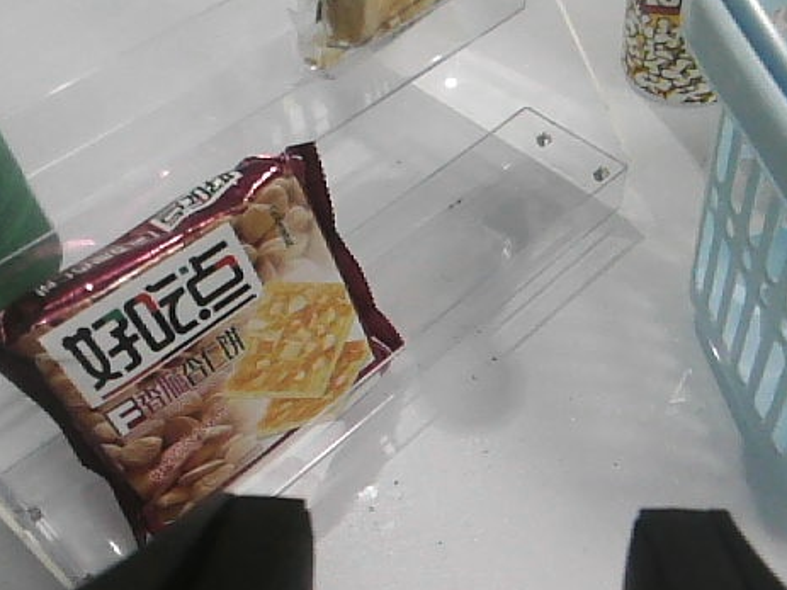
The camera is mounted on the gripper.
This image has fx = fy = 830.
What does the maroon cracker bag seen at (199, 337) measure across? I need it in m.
0.134 m
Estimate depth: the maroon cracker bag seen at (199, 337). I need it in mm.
327 mm
